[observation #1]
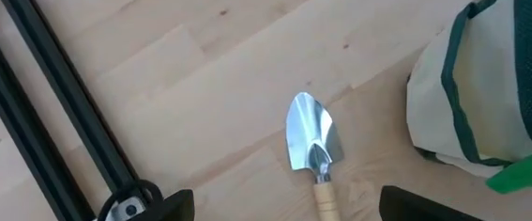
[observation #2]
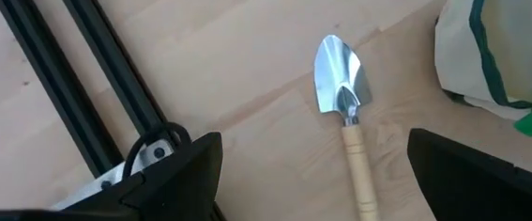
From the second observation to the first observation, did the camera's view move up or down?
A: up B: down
A
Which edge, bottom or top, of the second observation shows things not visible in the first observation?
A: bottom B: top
A
